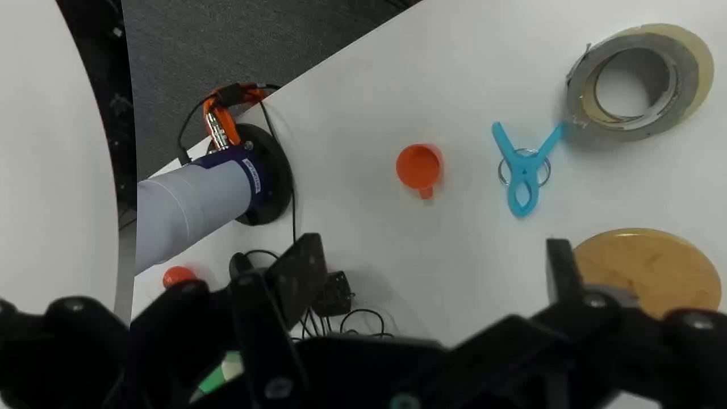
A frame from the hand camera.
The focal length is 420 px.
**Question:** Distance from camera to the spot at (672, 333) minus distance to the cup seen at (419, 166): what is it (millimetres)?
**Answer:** -431 mm

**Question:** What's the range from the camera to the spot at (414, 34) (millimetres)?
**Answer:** 489 mm

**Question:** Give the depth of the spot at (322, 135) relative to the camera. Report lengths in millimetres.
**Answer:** 535 mm

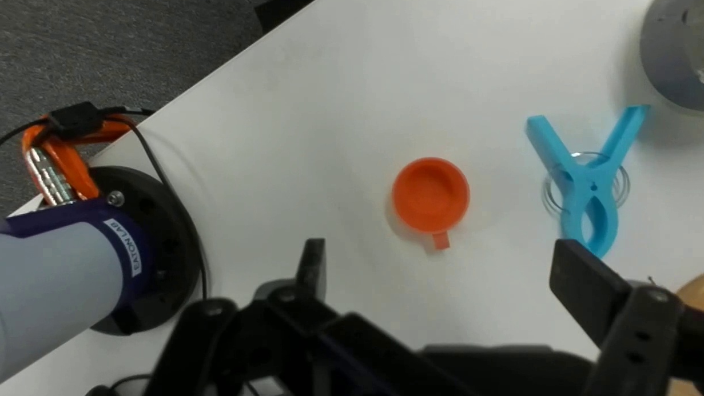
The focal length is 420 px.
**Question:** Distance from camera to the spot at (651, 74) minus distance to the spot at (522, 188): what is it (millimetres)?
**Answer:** -51 mm

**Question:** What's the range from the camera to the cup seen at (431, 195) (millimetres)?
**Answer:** 344 mm

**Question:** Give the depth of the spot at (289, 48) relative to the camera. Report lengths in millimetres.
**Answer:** 339 mm

